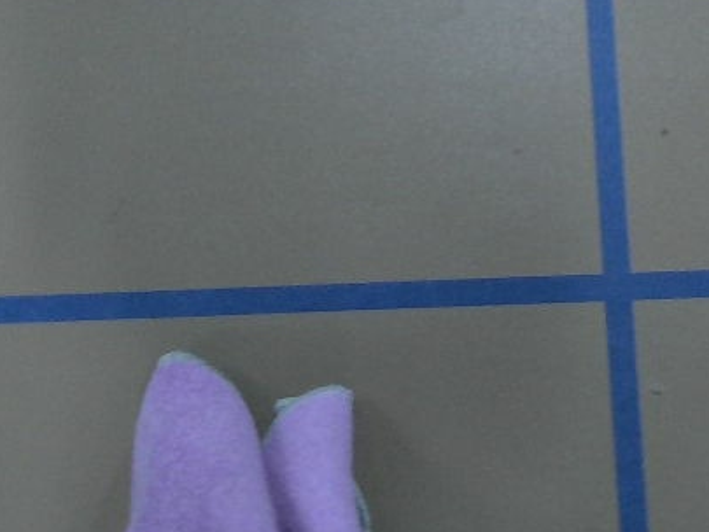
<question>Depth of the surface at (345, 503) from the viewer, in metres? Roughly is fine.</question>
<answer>0.23 m</answer>
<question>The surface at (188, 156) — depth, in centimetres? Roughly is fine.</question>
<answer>30 cm</answer>
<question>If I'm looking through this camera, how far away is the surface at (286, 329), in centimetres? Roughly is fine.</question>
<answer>30 cm</answer>
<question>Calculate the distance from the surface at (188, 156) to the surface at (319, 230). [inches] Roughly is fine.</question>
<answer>2 in</answer>
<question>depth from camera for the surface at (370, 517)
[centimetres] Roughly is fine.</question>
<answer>29 cm</answer>
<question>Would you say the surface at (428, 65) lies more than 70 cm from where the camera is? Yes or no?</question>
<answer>no</answer>
